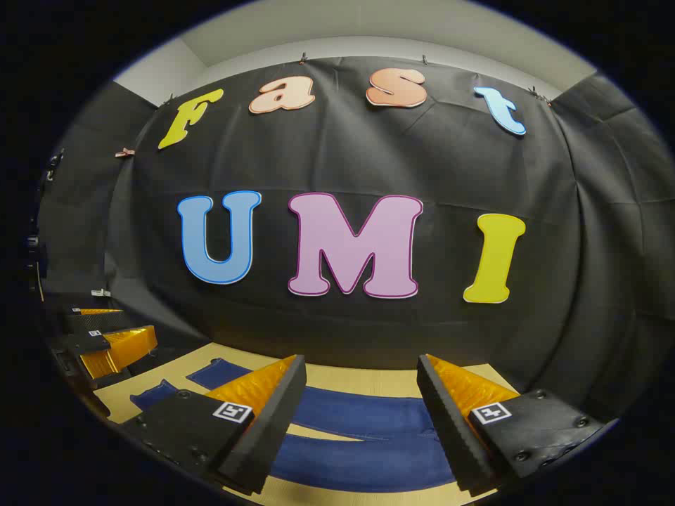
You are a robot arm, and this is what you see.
1. Are the camera and the spot at pixel column 483, row 181 separated by more than 300 millimeters? Reply YES or NO.
YES
2. Identify whichever of the jeans near column 362, row 429 and the spot at pixel column 370, row 154 lies farther from the camera.
The spot at pixel column 370, row 154
3. The cuffs near column 217, row 372 is how far from the camera? (Unit: millimeters) A rough figure will do.
541 millimeters
4. Where along the depth axis is the spot at pixel column 300, row 306, counting from the camera? (Unit: millimeters) A rough figure will do.
599 millimeters
